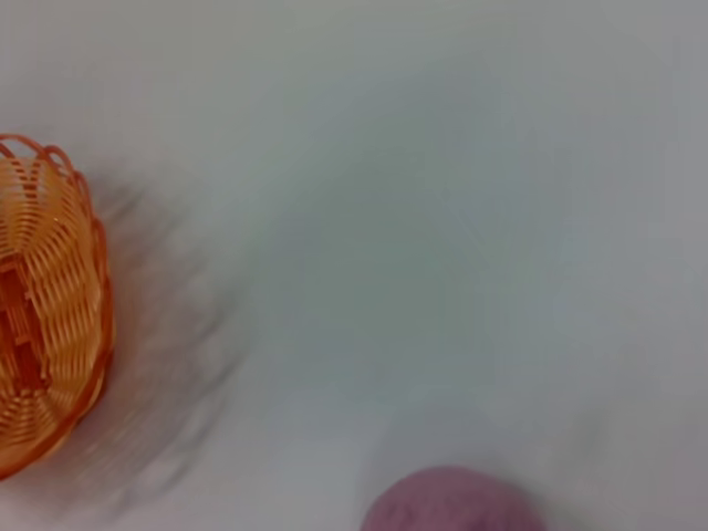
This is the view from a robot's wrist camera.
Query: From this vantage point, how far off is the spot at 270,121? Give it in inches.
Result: about 14.2 inches
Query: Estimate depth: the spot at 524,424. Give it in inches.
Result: about 10.3 inches
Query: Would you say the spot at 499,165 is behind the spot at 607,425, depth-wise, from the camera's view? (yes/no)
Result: yes
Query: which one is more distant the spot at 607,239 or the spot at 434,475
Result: the spot at 607,239
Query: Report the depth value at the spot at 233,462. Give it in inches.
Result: about 10.8 inches
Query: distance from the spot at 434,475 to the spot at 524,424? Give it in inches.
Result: about 1.6 inches
